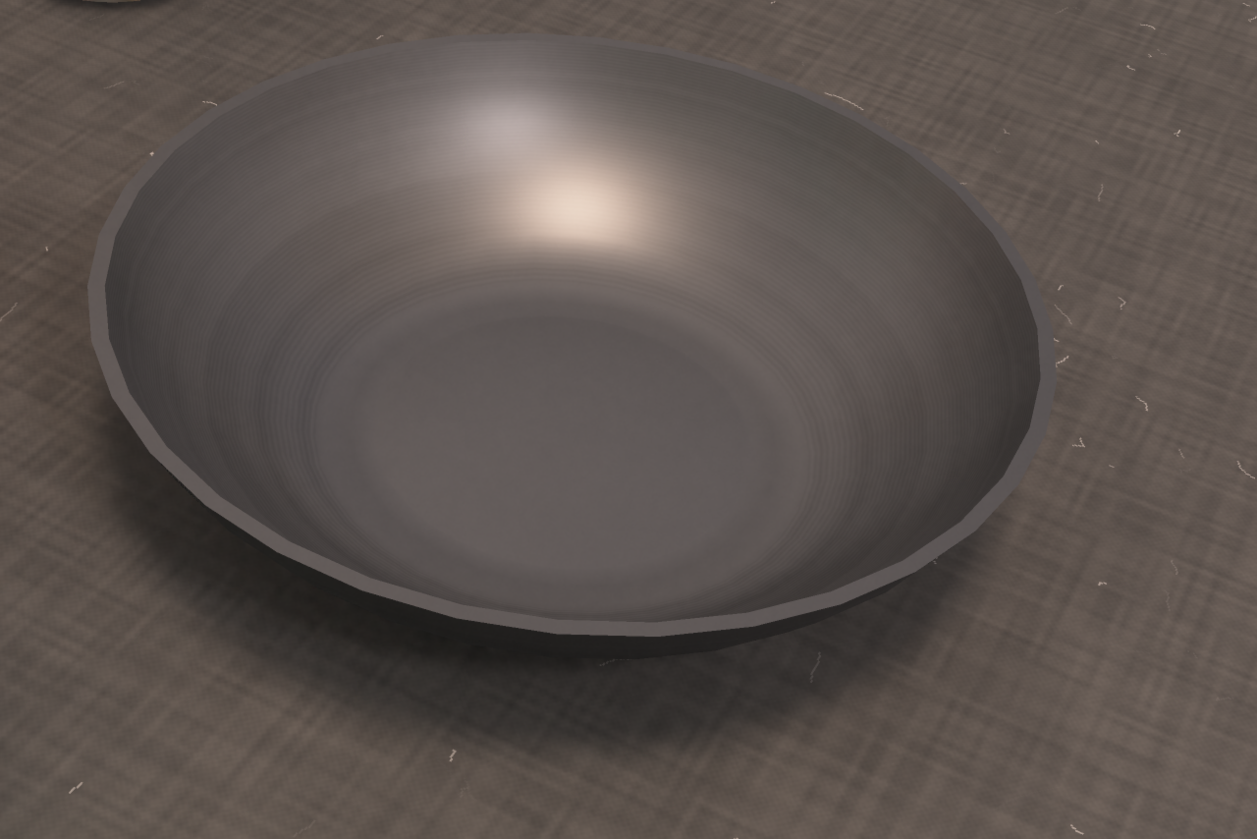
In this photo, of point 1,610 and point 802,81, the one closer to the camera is point 1,610.
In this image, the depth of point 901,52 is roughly 53.8 cm.
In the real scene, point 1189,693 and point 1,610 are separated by 21.5 cm, point to point.
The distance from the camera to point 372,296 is 42.4 cm.
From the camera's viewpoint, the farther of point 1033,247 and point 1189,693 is point 1033,247.
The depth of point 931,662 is 37.3 cm.
